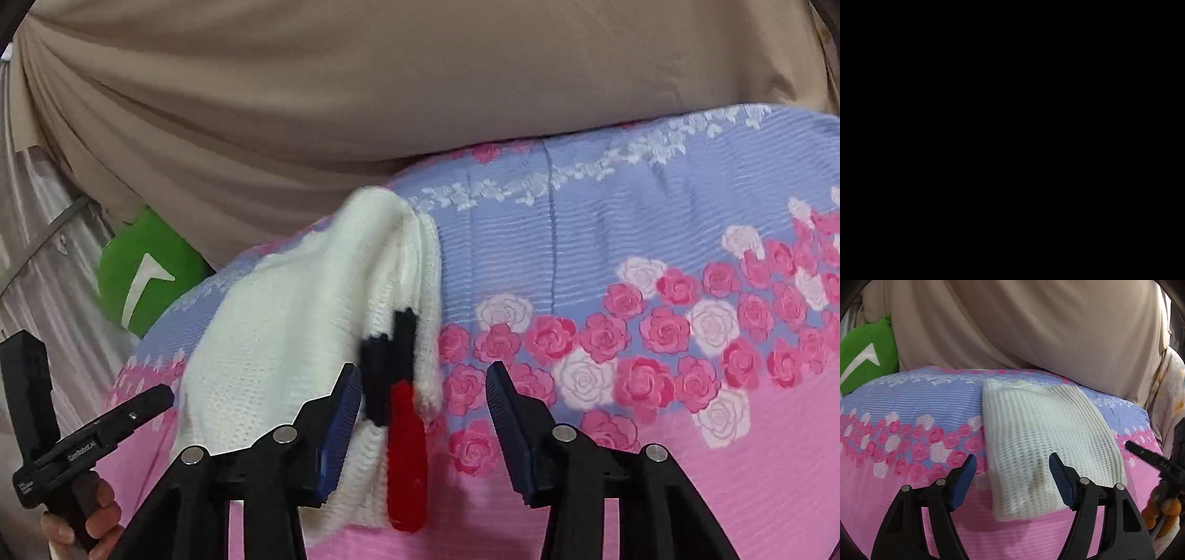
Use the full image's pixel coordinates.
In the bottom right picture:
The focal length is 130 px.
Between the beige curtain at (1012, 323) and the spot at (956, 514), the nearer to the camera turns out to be the spot at (956, 514).
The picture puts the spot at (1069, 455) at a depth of 15 centimetres.
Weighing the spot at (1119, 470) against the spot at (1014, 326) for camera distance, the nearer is the spot at (1119, 470).
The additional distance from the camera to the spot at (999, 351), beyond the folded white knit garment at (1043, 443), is 25 centimetres.
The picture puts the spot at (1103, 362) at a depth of 36 centimetres.
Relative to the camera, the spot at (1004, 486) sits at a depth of 13 centimetres.
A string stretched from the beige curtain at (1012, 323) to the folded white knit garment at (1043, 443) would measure 32 centimetres.
